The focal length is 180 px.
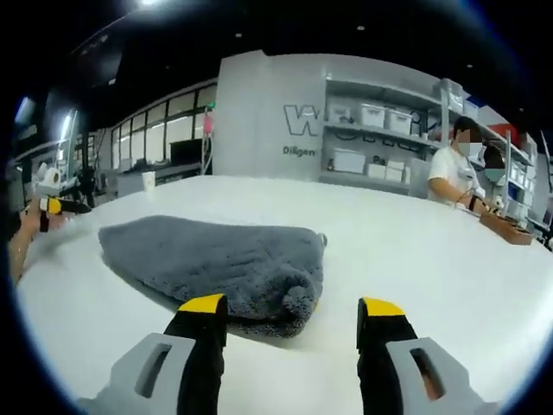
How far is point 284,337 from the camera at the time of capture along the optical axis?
0.126 meters

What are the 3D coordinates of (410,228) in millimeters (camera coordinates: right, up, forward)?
(322, -34, 394)

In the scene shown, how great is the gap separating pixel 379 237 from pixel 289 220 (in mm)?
205

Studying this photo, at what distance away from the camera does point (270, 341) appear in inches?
5.22

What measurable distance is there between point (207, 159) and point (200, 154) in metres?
0.708

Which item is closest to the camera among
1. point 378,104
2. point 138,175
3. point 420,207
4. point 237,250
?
point 237,250

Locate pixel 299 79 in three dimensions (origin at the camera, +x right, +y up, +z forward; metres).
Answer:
(0.191, 1.970, 2.123)

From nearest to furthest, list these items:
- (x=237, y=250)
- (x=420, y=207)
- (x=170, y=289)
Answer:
(x=170, y=289) → (x=237, y=250) → (x=420, y=207)

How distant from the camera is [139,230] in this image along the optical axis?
8.92 inches

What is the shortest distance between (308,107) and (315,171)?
3.121ft

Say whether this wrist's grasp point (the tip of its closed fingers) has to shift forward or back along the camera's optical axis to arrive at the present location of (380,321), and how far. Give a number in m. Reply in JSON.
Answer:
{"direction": "back", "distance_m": 0.059}

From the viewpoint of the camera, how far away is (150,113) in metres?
3.286

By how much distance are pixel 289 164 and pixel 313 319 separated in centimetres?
256.7

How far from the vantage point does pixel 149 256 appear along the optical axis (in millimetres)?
178

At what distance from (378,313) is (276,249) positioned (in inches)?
5.81

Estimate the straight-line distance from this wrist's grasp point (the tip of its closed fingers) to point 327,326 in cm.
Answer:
6.4

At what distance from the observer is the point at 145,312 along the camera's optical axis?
132mm

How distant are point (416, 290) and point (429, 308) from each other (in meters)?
0.037

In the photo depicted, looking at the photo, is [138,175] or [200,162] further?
[200,162]

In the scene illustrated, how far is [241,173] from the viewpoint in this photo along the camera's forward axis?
2.673 meters

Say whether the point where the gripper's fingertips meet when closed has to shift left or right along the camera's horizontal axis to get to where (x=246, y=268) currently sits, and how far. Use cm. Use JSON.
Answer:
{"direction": "left", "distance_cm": 5.1}

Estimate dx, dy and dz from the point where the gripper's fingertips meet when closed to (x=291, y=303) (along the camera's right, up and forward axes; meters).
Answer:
(-0.007, -0.012, 0.000)

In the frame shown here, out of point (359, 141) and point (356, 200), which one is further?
point (359, 141)

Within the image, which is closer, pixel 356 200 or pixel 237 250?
pixel 237 250

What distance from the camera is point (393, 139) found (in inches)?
82.40

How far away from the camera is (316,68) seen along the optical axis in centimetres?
201.1

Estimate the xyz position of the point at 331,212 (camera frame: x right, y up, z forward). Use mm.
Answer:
(123, 9, 489)
